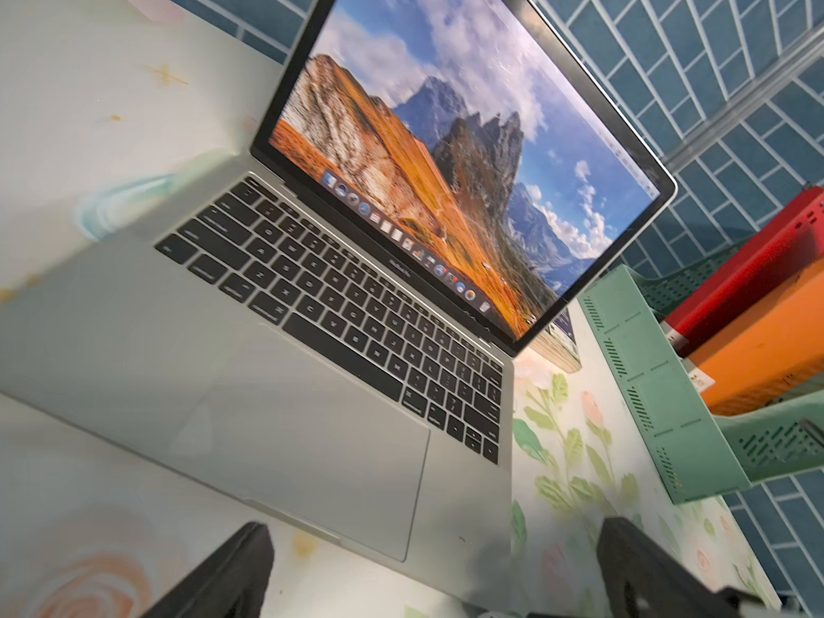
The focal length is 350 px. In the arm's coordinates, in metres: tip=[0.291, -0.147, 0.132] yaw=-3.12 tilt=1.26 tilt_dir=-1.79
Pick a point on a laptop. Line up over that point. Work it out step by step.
Laptop: at (287, 337)
Where the gripper would land: (279, 581)
Offset right in the image ≈ -0.032 m, after correcting for the viewing angle (in raw pixels, the point is right of the landing spot)
Offset up in the image ≈ 0.123 m
Image right, in the arm's axes = (cos(yaw), sin(yaw)) = (cos(-3.12), sin(-3.12)) = (-1.000, -0.022)
Image up, in the arm's axes = (-sin(yaw), cos(yaw)) = (0.022, -1.000)
Move = offset right * image right + offset up * image up = -0.032 * (-1.000, -0.022) + 0.123 * (0.022, -1.000) = (0.035, -0.122) m
Target = tip + move = (0.291, -0.147) + (0.035, -0.122) = (0.326, -0.269) m
Length of the move = sqrt(0.035^2 + (-0.122)^2) = 0.127 m
Lined up already (within 0.02 m)? 0.127 >= 0.02, so no
